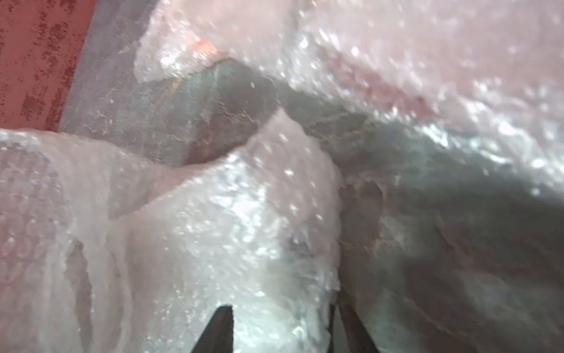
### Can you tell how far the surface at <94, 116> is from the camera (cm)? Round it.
about 41cm

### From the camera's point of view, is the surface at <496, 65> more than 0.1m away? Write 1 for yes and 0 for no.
0

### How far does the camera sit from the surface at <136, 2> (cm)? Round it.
about 39cm

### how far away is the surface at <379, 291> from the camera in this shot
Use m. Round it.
about 0.13m

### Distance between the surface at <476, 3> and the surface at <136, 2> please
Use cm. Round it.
about 43cm

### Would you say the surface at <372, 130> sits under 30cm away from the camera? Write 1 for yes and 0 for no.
1

